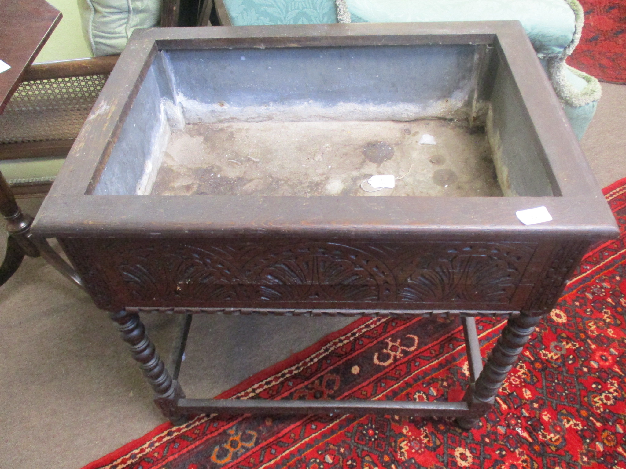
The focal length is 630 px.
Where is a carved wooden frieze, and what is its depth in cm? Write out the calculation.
Position in the image: (300, 272)
Edges: (78, 269), (521, 272)
Size in the image = sqrt((521 - 78)^2 + (272 - 269)^2) = 443 px
Actual size: about 59.2 cm
Depth = focal length * actual size / size in the image = 630 * 59.2 / 443 = 84.2 cm
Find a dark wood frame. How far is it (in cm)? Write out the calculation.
Position in the image: (327, 218)
Edges: (37, 218), (611, 218)
Size in the image = 611 - 37 = 574 px
Actual size: about 74.5 cm
Depth = focal length * actual size / size in the image = 630 * 74.5 / 574 = 81.8 cm
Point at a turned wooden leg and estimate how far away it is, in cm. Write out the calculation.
Position in the image: (498, 367)
Edges: (462, 427), (528, 316)
Size in the image = sqrt((528 - 462)^2 + (427 - 316)^2) = 129 px
Actual size: about 20.3 cm
Depth = focal length * actual size / size in the image = 630 * 20.3 / 129 = 99.1 cm
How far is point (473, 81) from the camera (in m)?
1.114
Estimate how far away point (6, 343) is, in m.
1.352
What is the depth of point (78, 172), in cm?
83.2
